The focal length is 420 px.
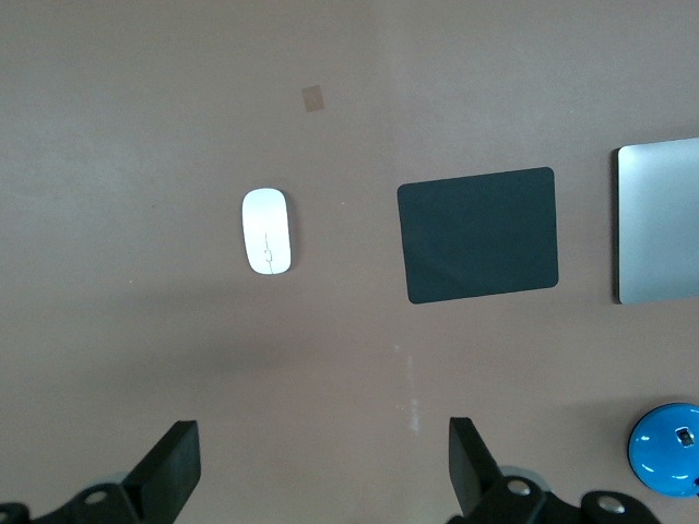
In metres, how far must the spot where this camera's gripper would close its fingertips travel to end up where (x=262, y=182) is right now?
0.44

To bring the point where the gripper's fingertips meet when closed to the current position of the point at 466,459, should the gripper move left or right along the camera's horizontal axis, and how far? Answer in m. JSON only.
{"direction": "right", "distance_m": 0.044}

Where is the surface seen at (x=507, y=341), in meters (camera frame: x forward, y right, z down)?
(0.595, 0.217, 0.105)

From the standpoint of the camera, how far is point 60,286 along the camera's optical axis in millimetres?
576

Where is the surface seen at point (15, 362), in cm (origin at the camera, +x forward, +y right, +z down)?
(59.6, -47.9, 13.7)

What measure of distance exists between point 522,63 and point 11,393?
0.83 meters

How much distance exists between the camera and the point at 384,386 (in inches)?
23.87

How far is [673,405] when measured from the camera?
60.6cm

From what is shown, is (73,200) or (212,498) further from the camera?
(212,498)

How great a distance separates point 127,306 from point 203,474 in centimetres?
27.5

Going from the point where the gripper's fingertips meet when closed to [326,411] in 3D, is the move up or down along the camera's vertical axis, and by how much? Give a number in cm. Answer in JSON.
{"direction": "down", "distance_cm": 14.7}

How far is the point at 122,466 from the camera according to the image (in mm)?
626

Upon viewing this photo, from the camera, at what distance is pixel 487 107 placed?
0.54m

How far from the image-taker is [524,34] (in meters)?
0.52

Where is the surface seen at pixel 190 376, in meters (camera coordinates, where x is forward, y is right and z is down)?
(0.602, -0.232, 0.156)

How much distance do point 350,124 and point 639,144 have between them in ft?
1.24

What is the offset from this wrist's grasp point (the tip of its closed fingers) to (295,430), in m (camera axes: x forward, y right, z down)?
(0.454, -0.074, 0.178)

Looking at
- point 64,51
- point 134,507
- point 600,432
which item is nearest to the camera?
point 134,507

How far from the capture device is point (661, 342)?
59.7 centimetres

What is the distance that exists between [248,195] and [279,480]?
1.388 feet

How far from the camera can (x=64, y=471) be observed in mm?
626

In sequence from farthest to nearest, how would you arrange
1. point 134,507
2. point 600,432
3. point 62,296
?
point 600,432
point 62,296
point 134,507

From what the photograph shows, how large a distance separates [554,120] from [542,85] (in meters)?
0.05

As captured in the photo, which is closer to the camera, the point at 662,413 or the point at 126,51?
the point at 126,51

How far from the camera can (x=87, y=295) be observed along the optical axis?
0.58m

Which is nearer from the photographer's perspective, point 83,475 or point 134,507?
point 134,507

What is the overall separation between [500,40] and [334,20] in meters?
0.21
